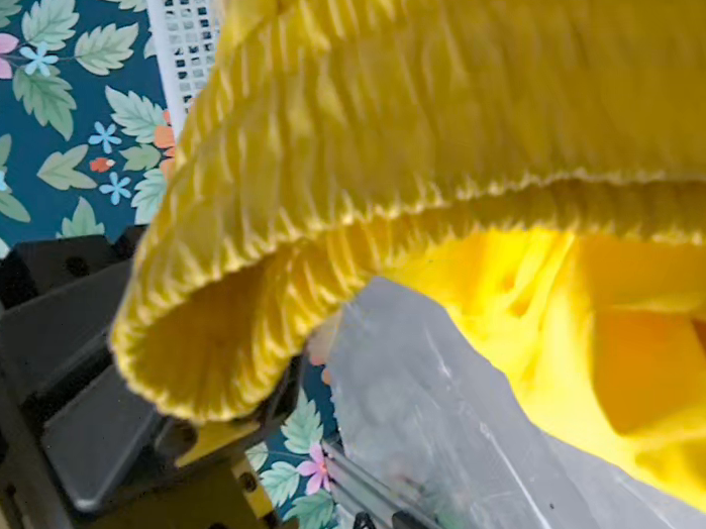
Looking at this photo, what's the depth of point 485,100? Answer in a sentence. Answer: The camera is separated from point 485,100 by 87 millimetres.
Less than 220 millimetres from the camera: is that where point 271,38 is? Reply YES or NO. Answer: YES.
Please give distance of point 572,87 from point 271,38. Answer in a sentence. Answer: The actual distance between point 572,87 and point 271,38 is close to 47 millimetres.
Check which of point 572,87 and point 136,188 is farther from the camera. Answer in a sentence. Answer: Between point 572,87 and point 136,188, the more distant from the lens is point 136,188.
